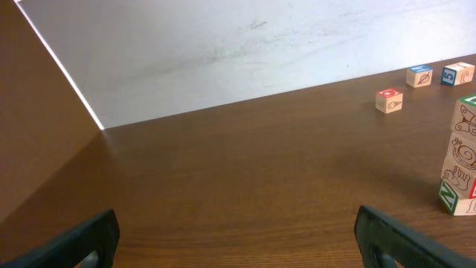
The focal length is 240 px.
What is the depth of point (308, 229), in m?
0.268
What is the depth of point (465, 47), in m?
0.541
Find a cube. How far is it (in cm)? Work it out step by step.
Pixel: (458, 71)
Edges: (457, 63), (457, 84)
Size in pixels = 84 − 63 = 21 px
Real size ≈ 3.8 cm
Depth = focal length × real size / size in pixels = 240 × 3.8 / 21 = 43.4 cm
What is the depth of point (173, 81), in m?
0.642
